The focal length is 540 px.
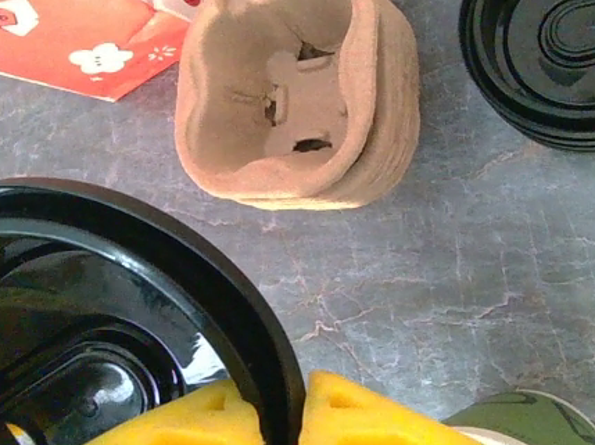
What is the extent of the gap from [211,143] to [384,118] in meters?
0.088

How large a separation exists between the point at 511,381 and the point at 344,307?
9.2 centimetres

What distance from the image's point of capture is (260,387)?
8.4 cm

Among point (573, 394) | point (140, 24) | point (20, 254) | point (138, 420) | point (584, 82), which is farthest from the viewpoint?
point (140, 24)

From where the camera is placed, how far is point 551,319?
24.9 centimetres

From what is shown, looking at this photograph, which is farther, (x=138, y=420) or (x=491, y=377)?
(x=491, y=377)

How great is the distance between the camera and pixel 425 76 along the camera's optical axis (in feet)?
0.925

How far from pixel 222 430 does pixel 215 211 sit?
0.958 feet

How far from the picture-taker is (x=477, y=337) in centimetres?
26.6

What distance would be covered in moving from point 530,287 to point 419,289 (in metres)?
0.054

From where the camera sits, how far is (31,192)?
85mm

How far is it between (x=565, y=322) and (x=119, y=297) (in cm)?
21.0

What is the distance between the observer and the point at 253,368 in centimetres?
8.0

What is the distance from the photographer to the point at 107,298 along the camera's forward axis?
10.8 centimetres

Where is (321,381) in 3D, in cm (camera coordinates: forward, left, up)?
(8.8, -0.4, -2.5)

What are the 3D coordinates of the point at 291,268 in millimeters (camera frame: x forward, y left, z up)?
(325, 3, -27)

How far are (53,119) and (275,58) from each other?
271mm

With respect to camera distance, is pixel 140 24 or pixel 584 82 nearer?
pixel 584 82

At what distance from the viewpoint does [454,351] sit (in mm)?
272

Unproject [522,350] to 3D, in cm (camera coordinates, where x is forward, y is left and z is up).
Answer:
(25.6, -10.4, -5.9)

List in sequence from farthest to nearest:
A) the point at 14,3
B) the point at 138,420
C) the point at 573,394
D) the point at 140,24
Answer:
1. the point at 140,24
2. the point at 14,3
3. the point at 573,394
4. the point at 138,420

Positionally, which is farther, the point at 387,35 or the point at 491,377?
the point at 491,377

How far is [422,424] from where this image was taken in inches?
2.91
